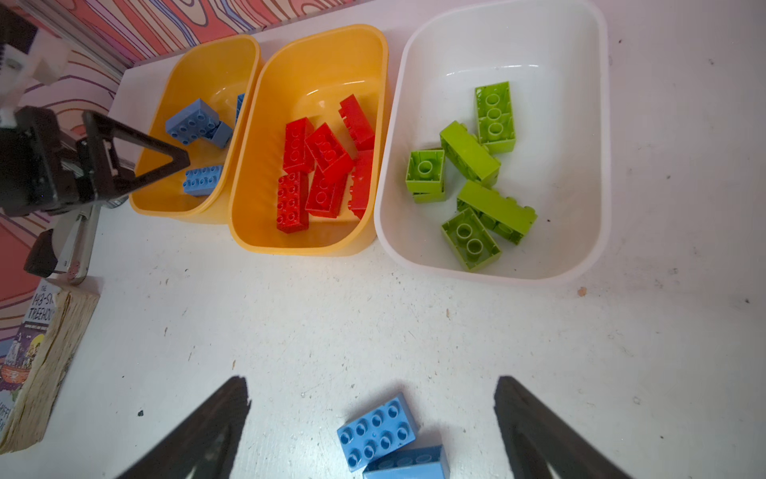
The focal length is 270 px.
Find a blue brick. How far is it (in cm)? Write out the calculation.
Location: (384, 430)
Opposite edges: (342, 450), (411, 414)
Span in pixels = √((411 − 342)² + (450 − 414)²) = 78 px
True span ≈ 6.7 cm
Depth = focal length × true span ÷ span in pixels = 270 × 6.7 ÷ 78 = 23.2 cm
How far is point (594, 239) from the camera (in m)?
0.177
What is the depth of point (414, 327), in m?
0.258
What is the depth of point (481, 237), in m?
0.241
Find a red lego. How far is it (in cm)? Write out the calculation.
Location: (293, 183)
Opposite edges: (292, 173), (292, 232)
Span in pixels = 232 − 173 = 59 px
True span ≈ 6.8 cm
Depth = focal length × true span ÷ span in pixels = 270 × 6.8 ÷ 59 = 31.1 cm
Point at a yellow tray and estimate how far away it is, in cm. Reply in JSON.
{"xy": [216, 72], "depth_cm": 41.7}
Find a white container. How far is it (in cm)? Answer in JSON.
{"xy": [536, 44], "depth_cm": 26.6}
